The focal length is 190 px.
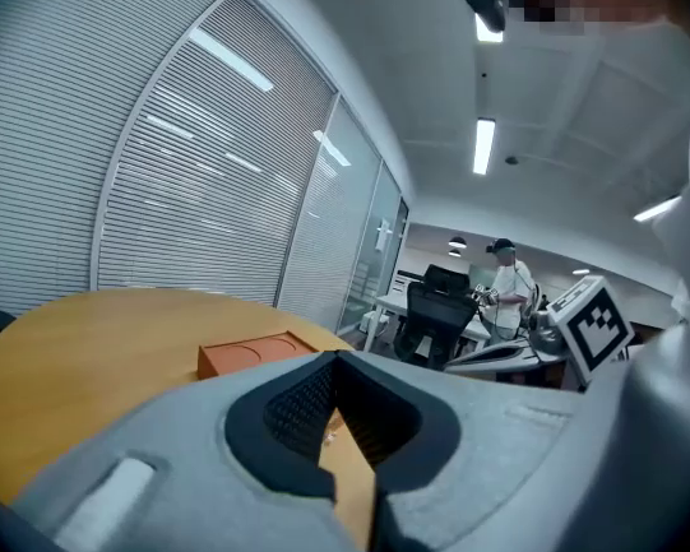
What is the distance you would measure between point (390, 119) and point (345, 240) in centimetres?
188.2

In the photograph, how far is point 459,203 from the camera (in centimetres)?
350.9

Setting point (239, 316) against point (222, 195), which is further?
point (222, 195)

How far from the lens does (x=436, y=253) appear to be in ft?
16.870

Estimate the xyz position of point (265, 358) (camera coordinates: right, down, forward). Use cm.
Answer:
(-16.7, 18.1, 38.4)

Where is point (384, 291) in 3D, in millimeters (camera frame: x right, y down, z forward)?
(816, 323, 3953)

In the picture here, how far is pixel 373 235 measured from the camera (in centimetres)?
257.2

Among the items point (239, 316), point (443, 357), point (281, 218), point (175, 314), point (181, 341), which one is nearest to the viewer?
point (181, 341)

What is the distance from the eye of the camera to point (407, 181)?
3.272 meters

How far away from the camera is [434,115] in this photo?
222.1cm

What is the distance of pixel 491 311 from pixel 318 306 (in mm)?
1766

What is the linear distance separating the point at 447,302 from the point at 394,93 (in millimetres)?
2782

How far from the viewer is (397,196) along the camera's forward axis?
9.971 feet

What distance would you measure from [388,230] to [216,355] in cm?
303.3

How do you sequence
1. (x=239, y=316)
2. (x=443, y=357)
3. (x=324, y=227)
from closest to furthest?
(x=239, y=316)
(x=443, y=357)
(x=324, y=227)

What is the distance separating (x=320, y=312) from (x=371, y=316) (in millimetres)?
1244

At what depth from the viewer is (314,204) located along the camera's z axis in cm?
144.1

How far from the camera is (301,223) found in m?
1.386

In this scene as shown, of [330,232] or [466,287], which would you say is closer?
[466,287]

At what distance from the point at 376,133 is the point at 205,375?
257.1 centimetres

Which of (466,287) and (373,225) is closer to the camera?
(466,287)

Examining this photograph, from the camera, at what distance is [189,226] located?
745 millimetres

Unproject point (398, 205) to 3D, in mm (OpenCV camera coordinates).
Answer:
(957, -1234, 3204)
